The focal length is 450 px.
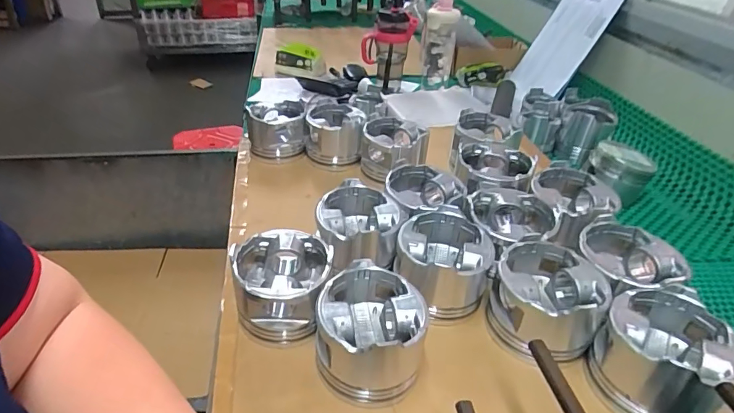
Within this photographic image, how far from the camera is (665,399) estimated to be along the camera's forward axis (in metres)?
0.414

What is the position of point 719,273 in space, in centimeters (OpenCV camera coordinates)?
(56.8, 10.8, 80.6)

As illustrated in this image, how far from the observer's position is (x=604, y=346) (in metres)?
0.468

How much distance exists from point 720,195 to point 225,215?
1.177 metres

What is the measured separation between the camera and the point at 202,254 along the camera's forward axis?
130.8 cm

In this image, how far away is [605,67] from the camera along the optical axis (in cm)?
118.7

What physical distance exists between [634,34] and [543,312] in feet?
3.149

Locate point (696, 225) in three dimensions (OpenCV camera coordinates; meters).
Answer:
(0.602, 0.032, 0.905)

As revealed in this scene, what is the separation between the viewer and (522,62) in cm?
140.6

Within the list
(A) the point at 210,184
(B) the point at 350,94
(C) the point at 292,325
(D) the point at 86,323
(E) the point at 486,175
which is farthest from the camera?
(A) the point at 210,184

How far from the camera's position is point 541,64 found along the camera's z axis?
52.40 inches

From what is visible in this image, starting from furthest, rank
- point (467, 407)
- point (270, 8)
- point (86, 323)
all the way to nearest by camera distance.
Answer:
point (270, 8) > point (467, 407) > point (86, 323)

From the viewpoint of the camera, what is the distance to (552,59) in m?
1.296

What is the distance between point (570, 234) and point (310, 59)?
101.2 centimetres

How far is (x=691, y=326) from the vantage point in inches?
18.51

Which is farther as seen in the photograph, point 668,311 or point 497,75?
point 497,75

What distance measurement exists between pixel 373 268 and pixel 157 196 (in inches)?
42.25

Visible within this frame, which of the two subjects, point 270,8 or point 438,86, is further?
point 270,8

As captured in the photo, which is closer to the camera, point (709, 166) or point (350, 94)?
point (709, 166)

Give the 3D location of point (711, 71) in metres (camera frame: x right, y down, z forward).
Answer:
(0.705, -0.281, 1.005)

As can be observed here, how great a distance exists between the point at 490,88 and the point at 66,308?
124.8 cm

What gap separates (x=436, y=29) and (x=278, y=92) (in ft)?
1.546

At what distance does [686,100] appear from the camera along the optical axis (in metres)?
1.145
